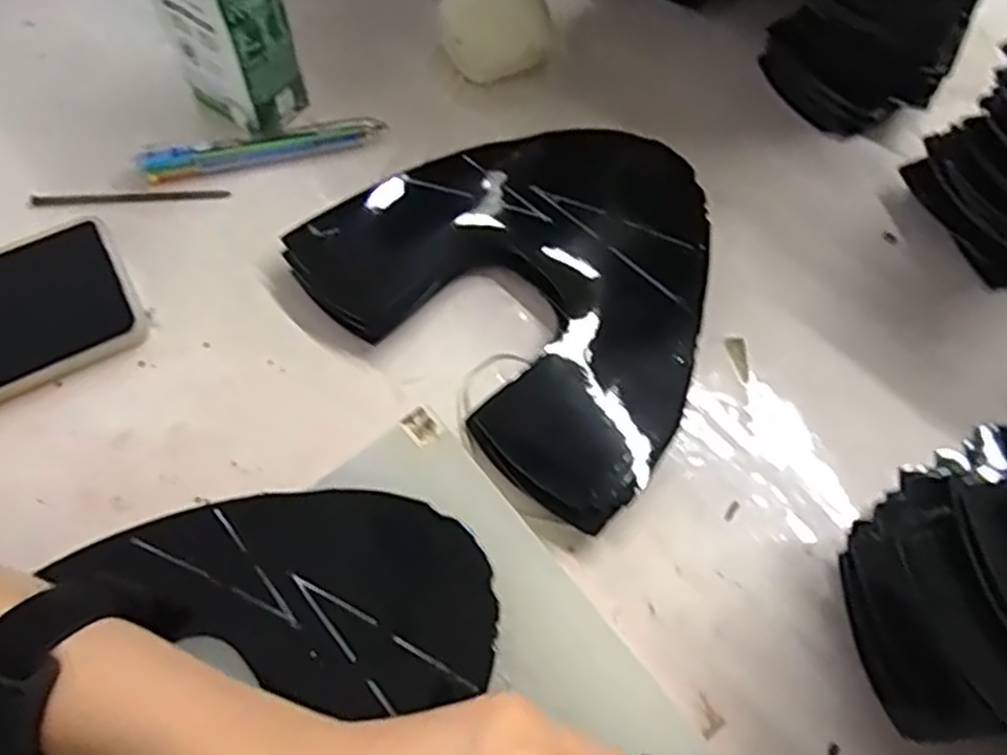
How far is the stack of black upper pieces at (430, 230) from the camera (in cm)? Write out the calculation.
Edges: (324, 210), (637, 494)
Physical span ≈ 21.1 cm
Apparent span = √((637 - 324)² + (494 - 210)²) = 423 px
Focal length ≈ 770 px
Depth = focal length × physical span / apparent span = 770 × 21.1 / 423 = 38.4 cm
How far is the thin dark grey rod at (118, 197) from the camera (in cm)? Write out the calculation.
Edges: (29, 201), (231, 195)
Physical span ≈ 10.6 cm
Apparent span = √((231 - 29)² + (201 - 195)²) = 202 px
Depth = focal length × physical span / apparent span = 770 × 10.6 / 202 = 40.4 cm
